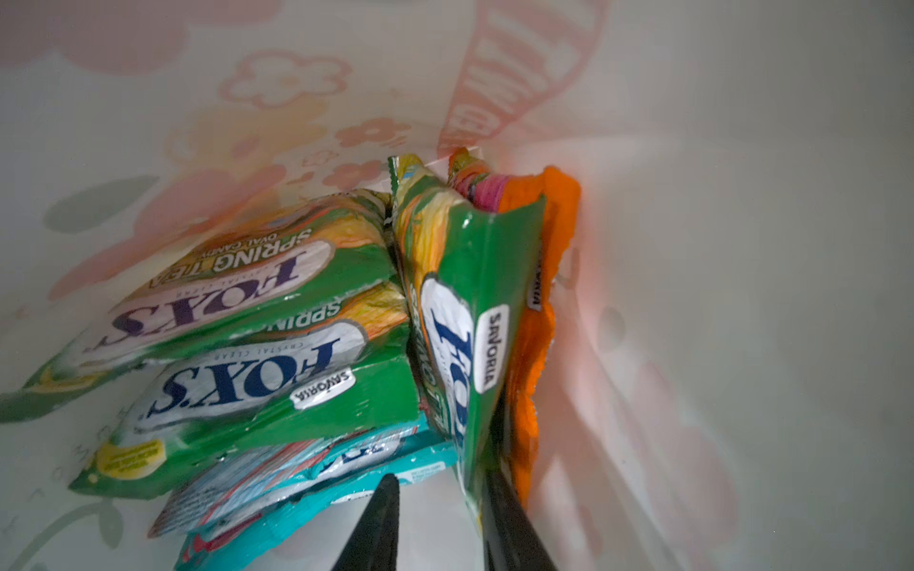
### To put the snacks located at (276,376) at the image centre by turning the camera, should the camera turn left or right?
Left.

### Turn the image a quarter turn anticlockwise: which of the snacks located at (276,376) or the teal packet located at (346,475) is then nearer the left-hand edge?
The snacks.

